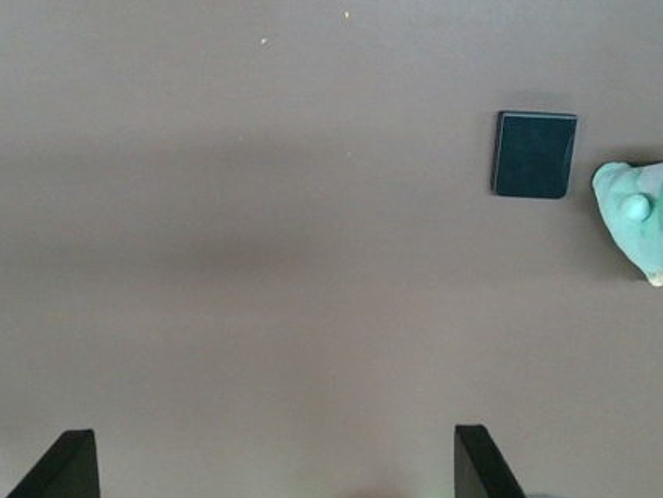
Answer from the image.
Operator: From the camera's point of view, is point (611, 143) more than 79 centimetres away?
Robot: Nope.
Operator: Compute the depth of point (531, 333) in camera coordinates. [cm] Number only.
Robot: 65.9
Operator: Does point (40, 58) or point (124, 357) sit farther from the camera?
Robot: point (124, 357)
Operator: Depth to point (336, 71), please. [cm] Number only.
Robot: 58.1
